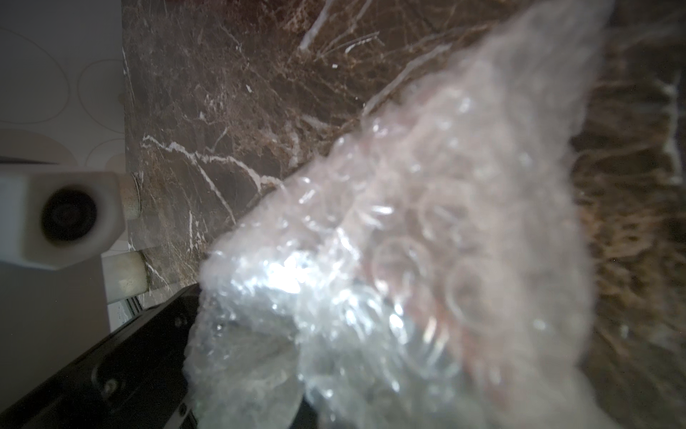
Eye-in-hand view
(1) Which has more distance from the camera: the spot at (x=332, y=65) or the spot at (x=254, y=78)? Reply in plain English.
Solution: Farther: the spot at (x=254, y=78)
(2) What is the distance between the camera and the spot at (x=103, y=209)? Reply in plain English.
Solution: Roughly 4.1 inches.
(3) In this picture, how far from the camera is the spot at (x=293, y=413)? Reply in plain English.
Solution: Estimated at 2.4 inches.
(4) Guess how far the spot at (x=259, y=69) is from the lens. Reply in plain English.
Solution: I'd estimate 5.9 inches.
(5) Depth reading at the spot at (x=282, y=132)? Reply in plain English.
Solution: Looks like 5.7 inches.
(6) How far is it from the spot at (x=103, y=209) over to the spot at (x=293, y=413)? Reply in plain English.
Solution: It comes to 4.4 inches.
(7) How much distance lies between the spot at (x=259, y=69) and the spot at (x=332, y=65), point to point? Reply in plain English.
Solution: ~2.4 inches
